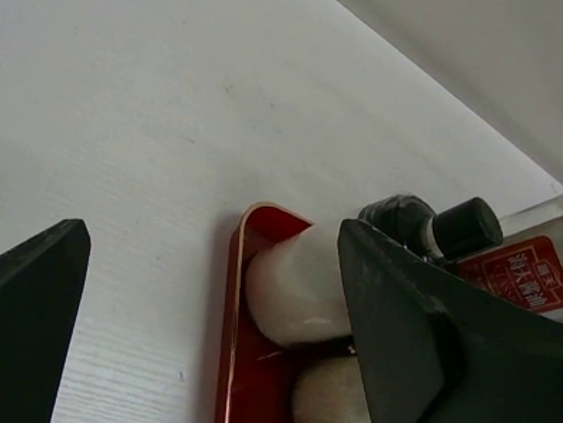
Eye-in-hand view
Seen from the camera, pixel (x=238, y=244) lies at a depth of 0.337 metres.
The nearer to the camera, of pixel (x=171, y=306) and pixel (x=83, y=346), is pixel (x=83, y=346).
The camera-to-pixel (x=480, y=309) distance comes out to 0.088 metres.
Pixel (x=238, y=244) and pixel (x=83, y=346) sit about 0.110 metres from each other.
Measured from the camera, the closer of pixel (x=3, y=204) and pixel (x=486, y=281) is pixel (x=3, y=204).
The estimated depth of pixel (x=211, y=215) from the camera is 0.350 metres.
